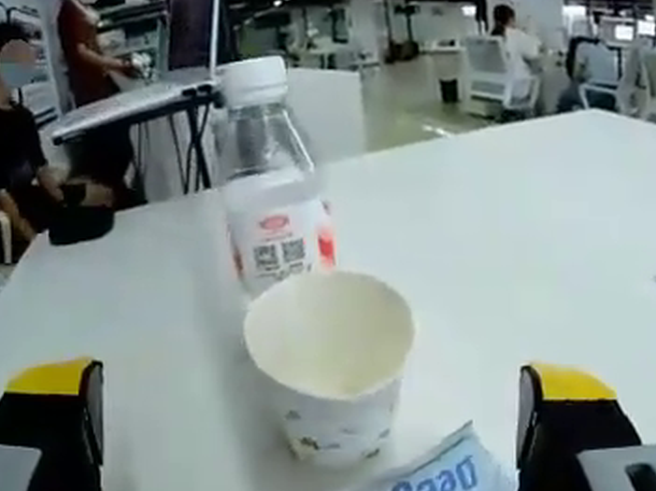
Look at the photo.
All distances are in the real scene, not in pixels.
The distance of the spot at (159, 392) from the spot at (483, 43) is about 321 cm.
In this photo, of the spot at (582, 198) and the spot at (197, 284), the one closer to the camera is the spot at (197, 284).
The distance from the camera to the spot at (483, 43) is 263 cm.
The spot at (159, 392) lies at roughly 22 cm from the camera.
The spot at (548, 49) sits 268 cm from the camera.
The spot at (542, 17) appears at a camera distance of 417 cm.
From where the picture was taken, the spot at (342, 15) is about 449 cm away.
